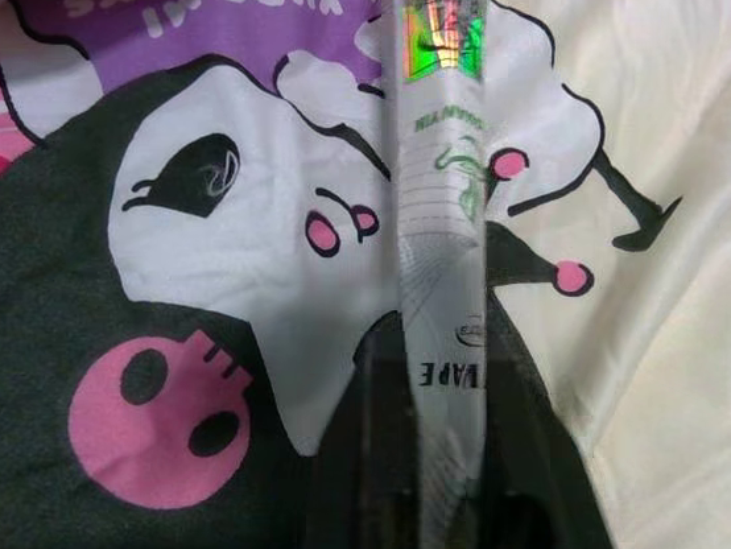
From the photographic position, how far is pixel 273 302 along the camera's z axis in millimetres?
111

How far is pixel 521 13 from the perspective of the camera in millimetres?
146

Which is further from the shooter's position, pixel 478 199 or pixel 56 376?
pixel 56 376

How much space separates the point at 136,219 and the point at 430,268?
0.066 meters

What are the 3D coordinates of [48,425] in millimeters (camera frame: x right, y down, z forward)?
(-58, 28, 101)

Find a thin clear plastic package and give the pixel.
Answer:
[440, 202]

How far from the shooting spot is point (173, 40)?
0.131 metres

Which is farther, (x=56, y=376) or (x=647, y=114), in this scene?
(x=647, y=114)

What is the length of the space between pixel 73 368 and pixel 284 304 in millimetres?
41

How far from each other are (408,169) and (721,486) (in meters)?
0.091

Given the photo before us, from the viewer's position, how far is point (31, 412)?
0.330 ft

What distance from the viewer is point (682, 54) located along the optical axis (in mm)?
157

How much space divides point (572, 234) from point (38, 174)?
119 millimetres

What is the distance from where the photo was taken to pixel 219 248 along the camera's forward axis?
112mm

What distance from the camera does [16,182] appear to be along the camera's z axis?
0.114 metres

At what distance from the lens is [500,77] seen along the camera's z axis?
13.6 cm

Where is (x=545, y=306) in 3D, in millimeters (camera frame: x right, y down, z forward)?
(39, 7, 117)
